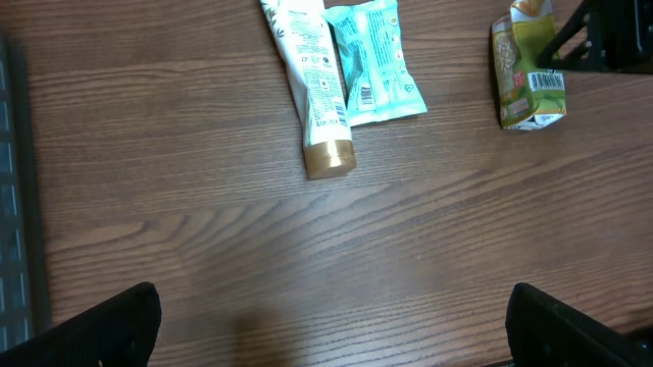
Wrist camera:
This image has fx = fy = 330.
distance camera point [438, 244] approx. 355 mm
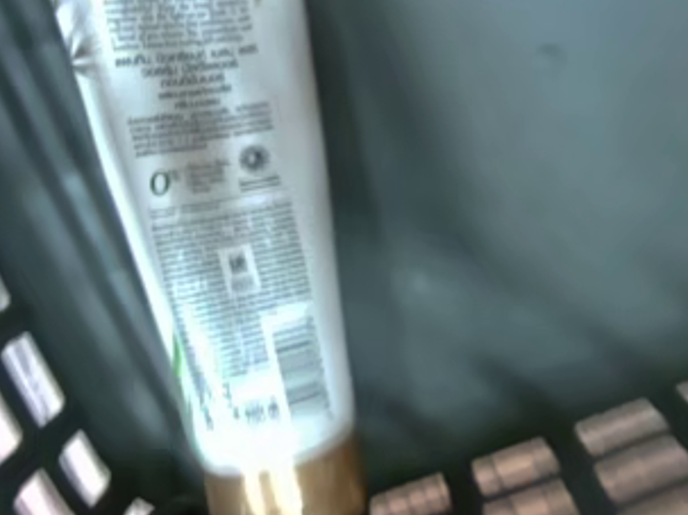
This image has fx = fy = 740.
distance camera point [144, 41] approx. 204 mm
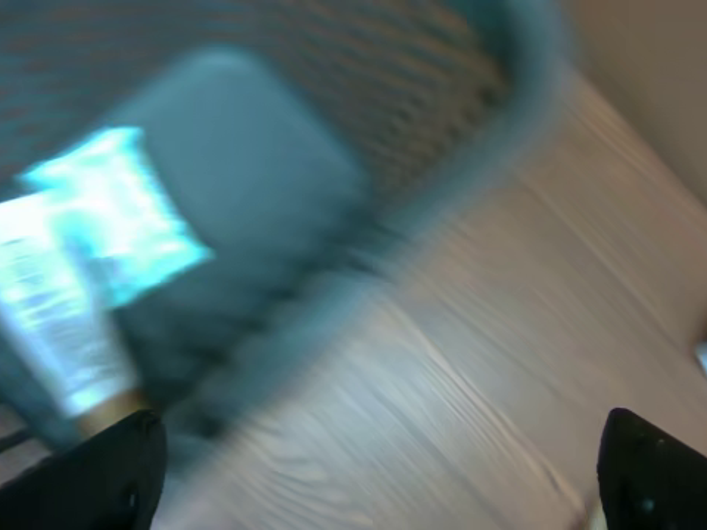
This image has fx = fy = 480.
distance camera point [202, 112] approx. 456 mm
